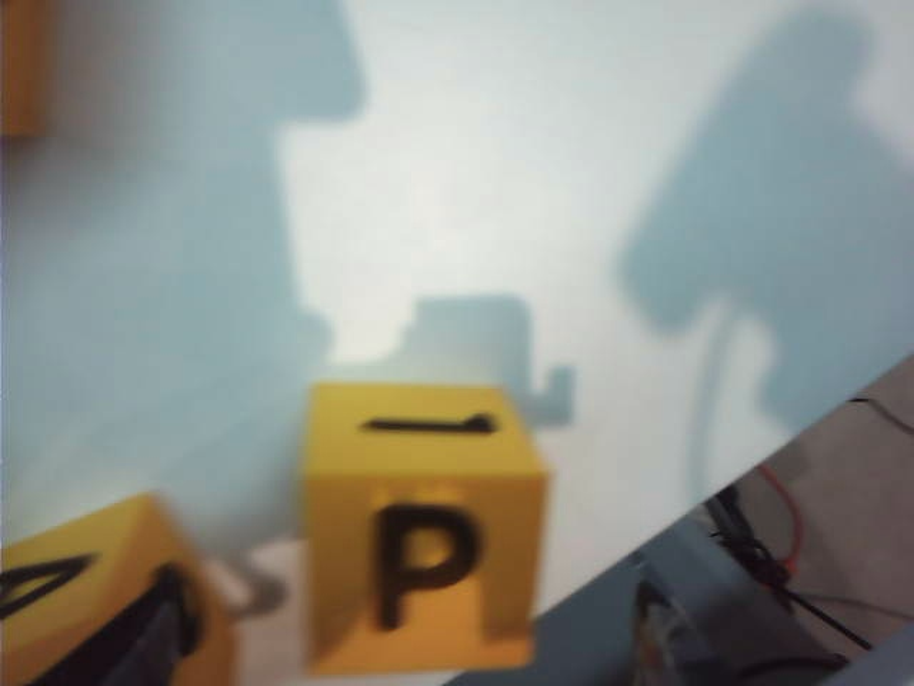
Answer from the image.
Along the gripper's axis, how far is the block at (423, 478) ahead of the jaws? Something like 0.036 m.
